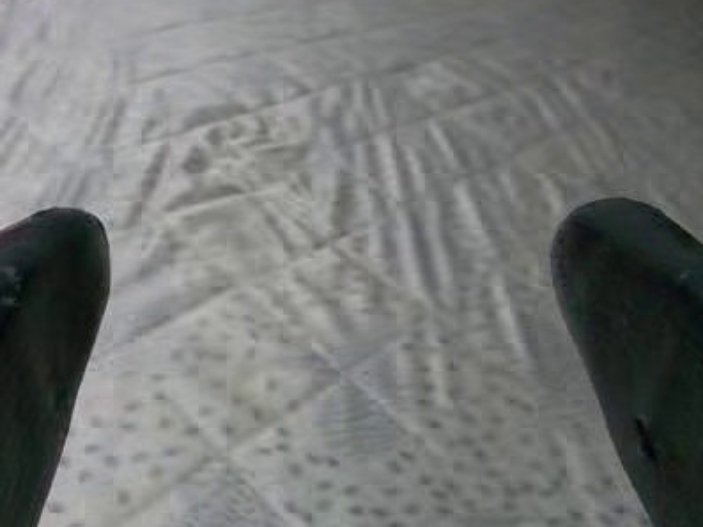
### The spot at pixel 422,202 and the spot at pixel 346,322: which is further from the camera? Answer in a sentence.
It would be the spot at pixel 422,202.

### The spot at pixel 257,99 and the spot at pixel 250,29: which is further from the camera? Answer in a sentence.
It would be the spot at pixel 250,29.

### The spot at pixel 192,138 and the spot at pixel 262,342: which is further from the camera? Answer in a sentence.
It would be the spot at pixel 192,138.

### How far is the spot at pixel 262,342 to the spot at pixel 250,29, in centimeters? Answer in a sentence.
That's roughly 50 centimeters.

